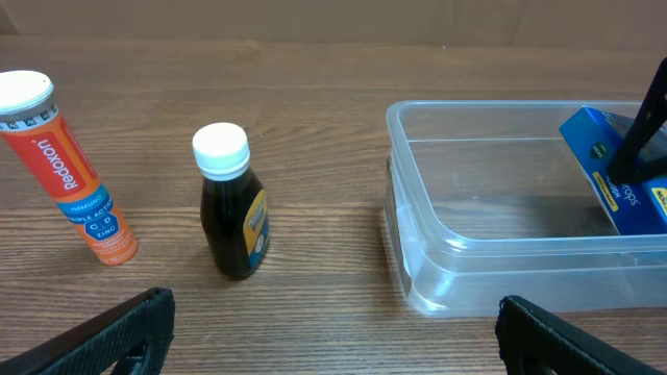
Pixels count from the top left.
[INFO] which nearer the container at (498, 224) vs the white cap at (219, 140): white cap
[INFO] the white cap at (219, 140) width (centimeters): 2.8
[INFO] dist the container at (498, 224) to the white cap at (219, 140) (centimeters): 24.3
